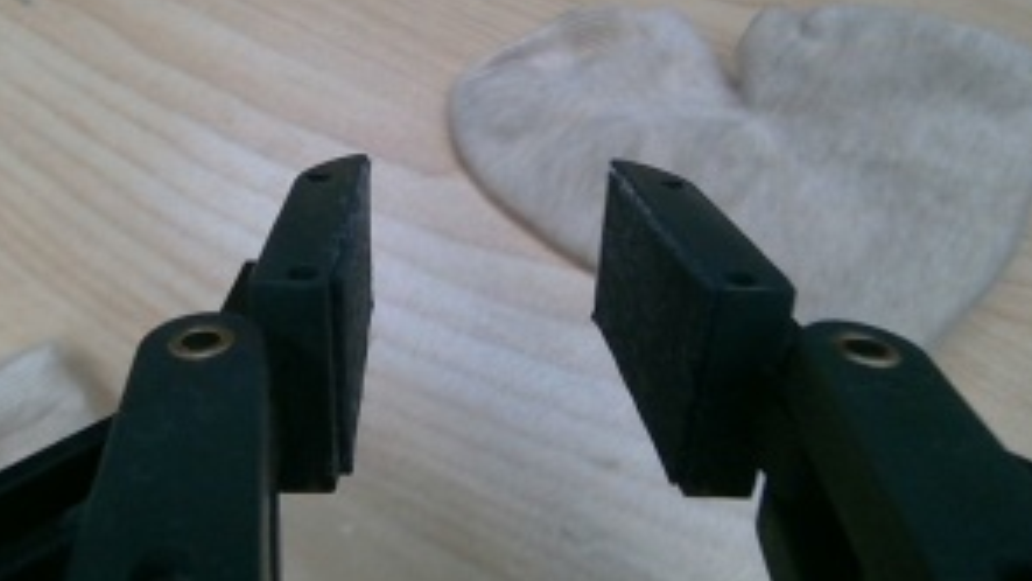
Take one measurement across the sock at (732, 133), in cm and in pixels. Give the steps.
True size ≈ 12.4 cm
Edge pixels: (481, 66), (1025, 211)
Size in the image = √((1025 - 481)² + (211 - 66)²) = 563 px
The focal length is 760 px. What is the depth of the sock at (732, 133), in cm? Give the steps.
Depth = focal length · true size / size in the image = 760 · 12.4 / 563 = 16.7 cm
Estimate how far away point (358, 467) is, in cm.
14.9
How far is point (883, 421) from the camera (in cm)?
6.1
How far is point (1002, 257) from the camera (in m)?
0.16
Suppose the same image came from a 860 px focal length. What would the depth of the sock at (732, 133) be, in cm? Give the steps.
Depth = focal length · true size / size in the image = 860 · 12.4 / 563 = 18.9 cm
